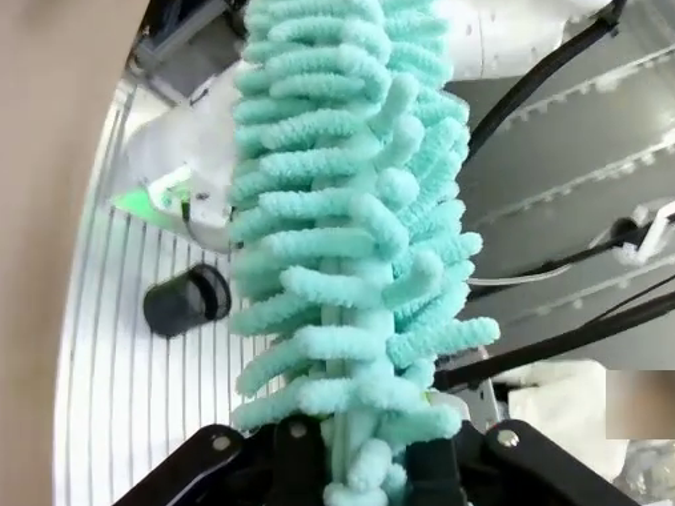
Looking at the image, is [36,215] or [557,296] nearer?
[36,215]

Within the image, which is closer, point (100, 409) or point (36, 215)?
point (36, 215)

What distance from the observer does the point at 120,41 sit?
650mm

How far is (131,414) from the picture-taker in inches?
20.81

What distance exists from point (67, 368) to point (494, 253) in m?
2.615

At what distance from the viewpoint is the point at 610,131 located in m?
2.532

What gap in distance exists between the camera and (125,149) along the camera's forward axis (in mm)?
697

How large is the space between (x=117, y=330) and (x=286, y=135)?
21.42 inches

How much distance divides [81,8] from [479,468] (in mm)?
763

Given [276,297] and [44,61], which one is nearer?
[276,297]

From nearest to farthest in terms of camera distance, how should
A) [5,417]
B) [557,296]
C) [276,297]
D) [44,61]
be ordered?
[276,297] < [5,417] < [44,61] < [557,296]

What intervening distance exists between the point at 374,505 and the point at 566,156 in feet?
9.819

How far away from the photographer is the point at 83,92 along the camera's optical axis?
0.545m

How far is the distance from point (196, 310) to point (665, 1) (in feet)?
10.984

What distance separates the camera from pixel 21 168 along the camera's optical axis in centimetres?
42.7

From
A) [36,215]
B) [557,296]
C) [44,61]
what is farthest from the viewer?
[557,296]

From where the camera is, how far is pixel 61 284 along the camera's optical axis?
1.391 ft

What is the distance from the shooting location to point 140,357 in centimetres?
58.1

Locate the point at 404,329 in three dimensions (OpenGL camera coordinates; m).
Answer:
(0.016, -0.018, -0.114)

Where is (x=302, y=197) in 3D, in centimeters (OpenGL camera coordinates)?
(-0.8, 1.3, -11.1)

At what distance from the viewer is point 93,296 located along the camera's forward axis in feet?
1.832

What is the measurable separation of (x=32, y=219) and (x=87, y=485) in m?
0.290

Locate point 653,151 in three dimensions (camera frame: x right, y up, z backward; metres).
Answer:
(1.836, 0.599, -2.343)
